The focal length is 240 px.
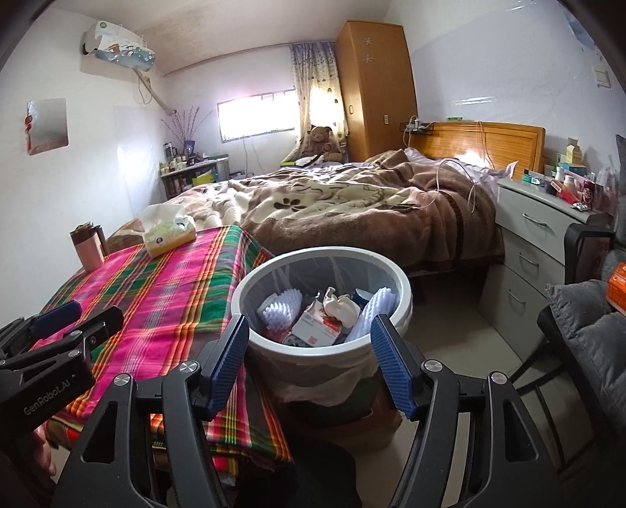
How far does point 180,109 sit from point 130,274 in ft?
9.502

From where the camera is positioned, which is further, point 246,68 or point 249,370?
point 246,68

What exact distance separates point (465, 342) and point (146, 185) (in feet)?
9.084

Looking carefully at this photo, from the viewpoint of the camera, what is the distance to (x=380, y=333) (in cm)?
10.7

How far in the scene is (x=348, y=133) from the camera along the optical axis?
247.4 cm

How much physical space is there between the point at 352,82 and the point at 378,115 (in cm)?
47.3

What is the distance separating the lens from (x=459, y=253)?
732 mm

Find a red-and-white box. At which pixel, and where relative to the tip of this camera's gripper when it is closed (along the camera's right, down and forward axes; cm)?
(317, 324), offset (1.1, 4.2, 15.2)

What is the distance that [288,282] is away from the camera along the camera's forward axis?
42.3cm

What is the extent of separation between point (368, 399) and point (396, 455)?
33.1 cm

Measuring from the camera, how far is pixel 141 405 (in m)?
0.059

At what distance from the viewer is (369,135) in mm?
1908

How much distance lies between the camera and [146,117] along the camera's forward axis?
1.823m

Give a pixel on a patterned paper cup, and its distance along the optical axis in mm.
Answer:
(340, 305), 305 mm

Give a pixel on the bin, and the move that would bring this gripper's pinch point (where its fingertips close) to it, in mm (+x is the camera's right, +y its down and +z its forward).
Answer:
(324,250), offset (30, -52, 291)

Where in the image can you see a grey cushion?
[587,324]

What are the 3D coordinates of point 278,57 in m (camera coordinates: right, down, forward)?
(-0.335, -2.412, 2.116)

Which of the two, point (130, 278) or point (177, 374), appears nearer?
point (177, 374)

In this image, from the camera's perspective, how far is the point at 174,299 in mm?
339

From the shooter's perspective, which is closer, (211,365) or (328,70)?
(211,365)

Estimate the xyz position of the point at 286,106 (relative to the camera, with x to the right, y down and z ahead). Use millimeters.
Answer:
(-239, -1806, 2441)
